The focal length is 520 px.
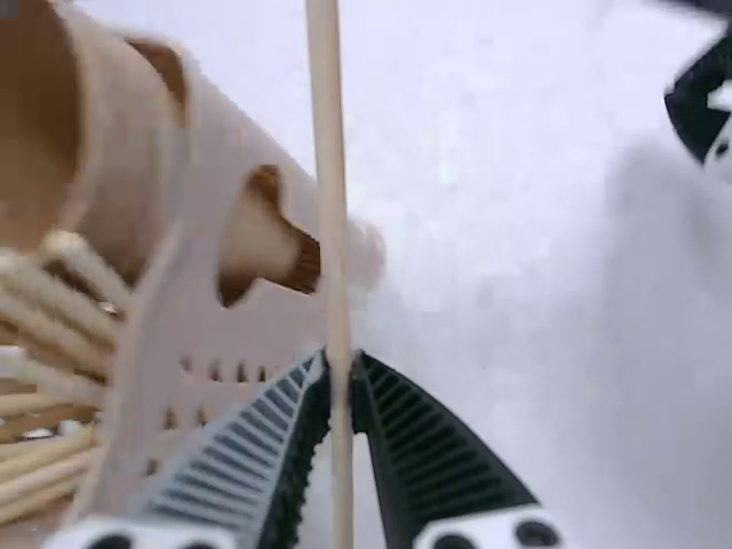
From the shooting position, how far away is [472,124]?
0.26 meters

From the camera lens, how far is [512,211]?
0.818 feet

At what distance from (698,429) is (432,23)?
22.5 cm

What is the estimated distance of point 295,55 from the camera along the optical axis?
0.960 ft

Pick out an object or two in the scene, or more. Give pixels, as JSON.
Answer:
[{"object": "cup", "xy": [69, 127]}, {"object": "single wooden chopstick", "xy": [323, 172]}]

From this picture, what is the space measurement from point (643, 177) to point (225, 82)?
22.7 centimetres

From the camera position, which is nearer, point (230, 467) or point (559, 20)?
point (230, 467)

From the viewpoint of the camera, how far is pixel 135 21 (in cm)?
33.0

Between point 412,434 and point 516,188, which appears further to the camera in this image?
point 516,188

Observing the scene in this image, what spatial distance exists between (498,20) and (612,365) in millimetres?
173

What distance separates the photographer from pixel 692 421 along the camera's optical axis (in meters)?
0.22

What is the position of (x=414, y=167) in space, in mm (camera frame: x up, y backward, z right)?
(52, -266, 31)

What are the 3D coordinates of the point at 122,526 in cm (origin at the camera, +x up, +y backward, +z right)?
(-3.8, -7.7, -3.4)

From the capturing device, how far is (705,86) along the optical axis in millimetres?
202

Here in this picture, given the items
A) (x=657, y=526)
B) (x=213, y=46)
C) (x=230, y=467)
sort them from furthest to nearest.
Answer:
(x=213, y=46) → (x=657, y=526) → (x=230, y=467)

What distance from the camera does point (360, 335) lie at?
26.5 centimetres

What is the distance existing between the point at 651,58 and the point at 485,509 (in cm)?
23.1

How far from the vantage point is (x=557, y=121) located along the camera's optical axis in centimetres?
24.6
